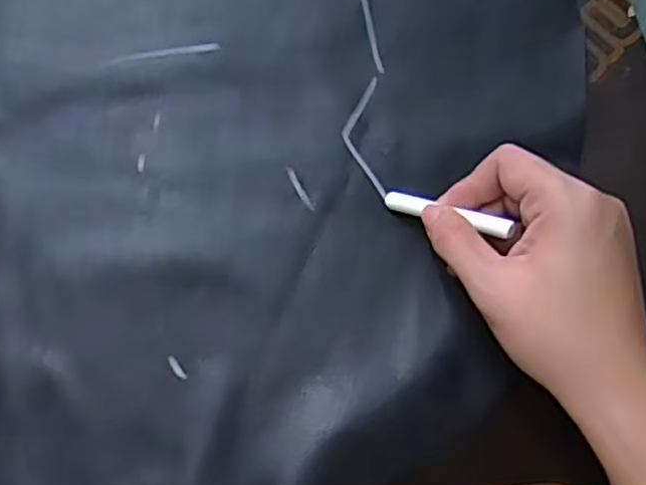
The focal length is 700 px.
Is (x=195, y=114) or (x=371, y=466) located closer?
(x=371, y=466)

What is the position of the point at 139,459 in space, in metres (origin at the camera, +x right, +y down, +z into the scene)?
(-0.091, 0.108, 0.345)

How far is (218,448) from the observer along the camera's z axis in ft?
1.13

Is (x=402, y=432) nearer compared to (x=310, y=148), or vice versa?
(x=402, y=432)

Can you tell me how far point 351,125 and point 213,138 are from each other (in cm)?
7.6

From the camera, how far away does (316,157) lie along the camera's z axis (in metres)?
0.38

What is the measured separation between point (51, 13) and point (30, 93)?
1.99 inches

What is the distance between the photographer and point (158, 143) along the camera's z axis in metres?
0.39

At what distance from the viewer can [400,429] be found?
34.8 centimetres

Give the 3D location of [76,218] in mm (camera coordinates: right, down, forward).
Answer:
(-133, -13, 375)

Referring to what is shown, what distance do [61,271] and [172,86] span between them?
11.9cm

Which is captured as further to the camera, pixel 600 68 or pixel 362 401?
pixel 600 68

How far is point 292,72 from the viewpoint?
395 millimetres

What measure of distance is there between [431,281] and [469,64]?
0.419 ft

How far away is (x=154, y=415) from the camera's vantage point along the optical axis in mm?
352

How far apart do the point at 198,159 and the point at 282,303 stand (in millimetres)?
93

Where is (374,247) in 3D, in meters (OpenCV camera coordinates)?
(0.027, 0.003, 0.372)

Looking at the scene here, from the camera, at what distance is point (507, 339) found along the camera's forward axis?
1.000 feet

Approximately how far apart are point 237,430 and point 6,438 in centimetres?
11.5

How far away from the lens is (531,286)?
0.30 metres

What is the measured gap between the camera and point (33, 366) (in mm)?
354
